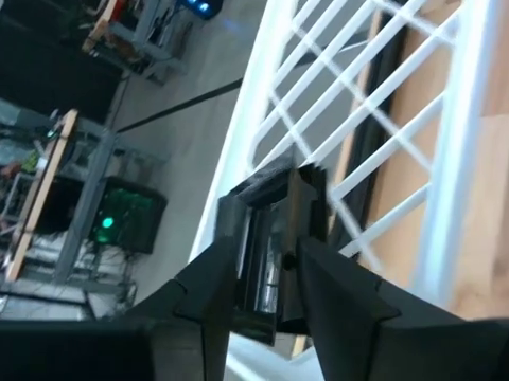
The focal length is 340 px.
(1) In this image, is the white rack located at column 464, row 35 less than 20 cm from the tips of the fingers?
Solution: yes
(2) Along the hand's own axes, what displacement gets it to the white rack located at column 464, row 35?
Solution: 6.4 cm to the right, 6.6 cm up and 2.4 cm forward
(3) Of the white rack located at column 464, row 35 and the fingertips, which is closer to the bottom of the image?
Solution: the fingertips
